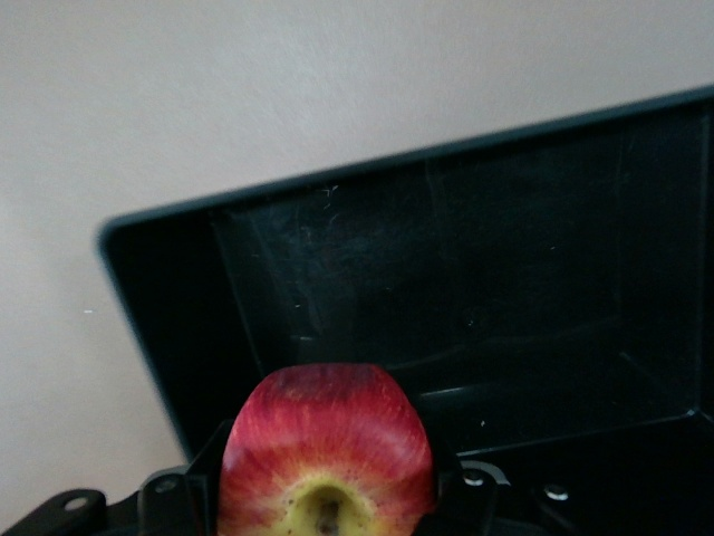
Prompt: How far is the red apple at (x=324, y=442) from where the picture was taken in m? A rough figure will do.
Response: 0.13

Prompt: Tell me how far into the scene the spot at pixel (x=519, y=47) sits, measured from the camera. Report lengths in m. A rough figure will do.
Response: 0.24

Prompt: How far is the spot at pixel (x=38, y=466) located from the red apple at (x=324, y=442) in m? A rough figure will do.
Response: 0.33

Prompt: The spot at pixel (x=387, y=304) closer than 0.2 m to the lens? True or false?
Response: false

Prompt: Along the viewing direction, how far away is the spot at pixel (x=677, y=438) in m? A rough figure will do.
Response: 0.30

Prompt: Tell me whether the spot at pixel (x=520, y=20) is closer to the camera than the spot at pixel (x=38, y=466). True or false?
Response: true

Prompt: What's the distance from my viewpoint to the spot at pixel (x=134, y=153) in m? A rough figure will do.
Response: 0.26

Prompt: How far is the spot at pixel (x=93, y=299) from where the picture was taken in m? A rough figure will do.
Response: 0.29

